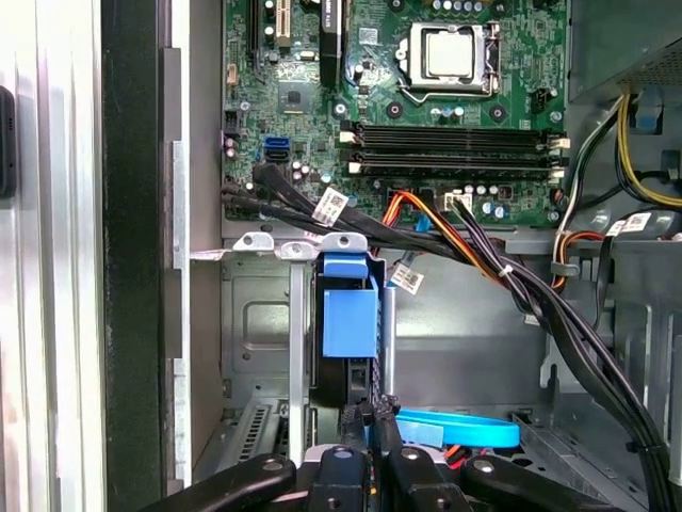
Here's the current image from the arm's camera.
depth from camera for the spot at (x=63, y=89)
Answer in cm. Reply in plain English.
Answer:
That's 30.5cm.
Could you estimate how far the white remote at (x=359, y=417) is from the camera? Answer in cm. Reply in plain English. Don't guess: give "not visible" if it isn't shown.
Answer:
not visible
